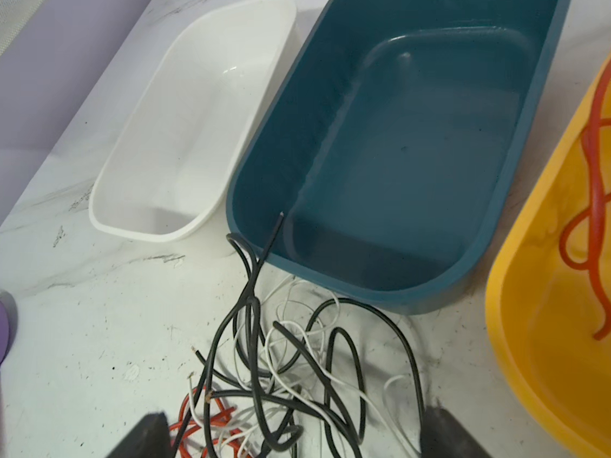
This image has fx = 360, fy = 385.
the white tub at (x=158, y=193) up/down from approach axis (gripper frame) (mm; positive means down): 63
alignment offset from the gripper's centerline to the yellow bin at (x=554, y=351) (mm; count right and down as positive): 134, 49
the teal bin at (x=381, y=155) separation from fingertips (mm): 223
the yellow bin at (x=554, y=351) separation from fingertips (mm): 159
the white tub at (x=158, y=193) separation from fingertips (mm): 333
